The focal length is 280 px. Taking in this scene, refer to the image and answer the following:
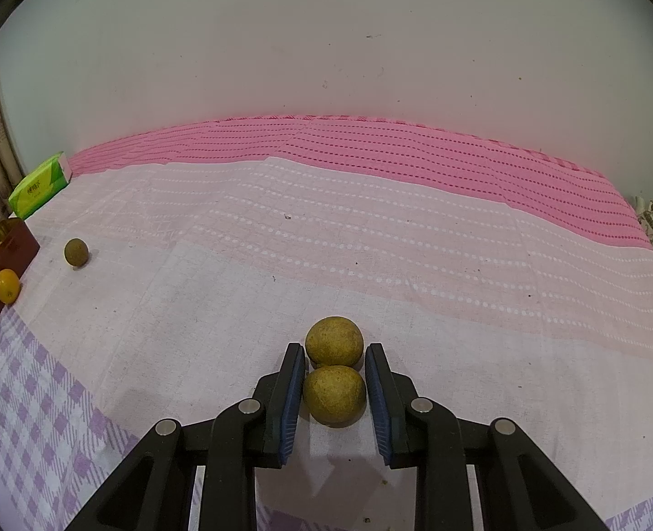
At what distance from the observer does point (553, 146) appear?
27.1 cm

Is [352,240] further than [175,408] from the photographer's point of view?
Yes

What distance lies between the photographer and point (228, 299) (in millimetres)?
148

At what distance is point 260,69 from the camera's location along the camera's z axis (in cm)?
32.0

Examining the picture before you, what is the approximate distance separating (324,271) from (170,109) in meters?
0.46

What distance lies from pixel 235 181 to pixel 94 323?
16.4 cm

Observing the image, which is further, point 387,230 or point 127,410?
point 387,230

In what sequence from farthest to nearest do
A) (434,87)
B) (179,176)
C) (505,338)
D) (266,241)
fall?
(434,87)
(179,176)
(266,241)
(505,338)

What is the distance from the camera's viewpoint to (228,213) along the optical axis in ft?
0.65

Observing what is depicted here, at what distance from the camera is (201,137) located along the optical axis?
1.096 ft

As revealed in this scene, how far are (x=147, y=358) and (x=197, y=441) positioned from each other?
8.2cm

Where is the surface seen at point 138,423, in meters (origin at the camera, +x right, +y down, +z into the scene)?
(-0.091, 0.073, 0.096)

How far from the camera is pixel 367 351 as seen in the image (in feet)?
0.35

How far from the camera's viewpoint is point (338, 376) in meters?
0.10

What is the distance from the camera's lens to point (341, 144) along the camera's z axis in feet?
0.92

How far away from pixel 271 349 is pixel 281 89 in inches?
14.13

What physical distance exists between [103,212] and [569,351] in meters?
0.41

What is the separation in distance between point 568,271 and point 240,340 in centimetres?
23.4

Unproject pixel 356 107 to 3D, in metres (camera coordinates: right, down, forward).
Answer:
(0.039, -0.214, 0.336)

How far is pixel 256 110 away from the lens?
0.37 metres

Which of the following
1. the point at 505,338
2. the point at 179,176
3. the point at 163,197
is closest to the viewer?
the point at 505,338

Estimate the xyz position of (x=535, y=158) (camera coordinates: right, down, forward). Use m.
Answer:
(0.264, -0.141, 0.267)

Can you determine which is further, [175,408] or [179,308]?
[179,308]
